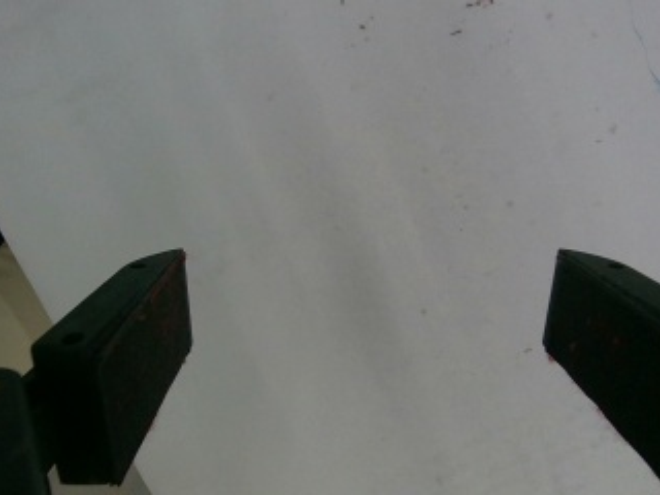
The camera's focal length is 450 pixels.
The point at (x=522, y=137) is at a depth of 20cm.
The white sheet near (x=384, y=155) is at a depth of 20cm.
The point at (x=104, y=44) is at a depth of 20cm.
The point at (x=159, y=450) is at a depth of 23cm.
The point at (x=582, y=217) is at a depth of 21cm.
The point at (x=479, y=407) is at a depth of 23cm.
Measured from the camera, the point at (x=430, y=211) is 21cm away.
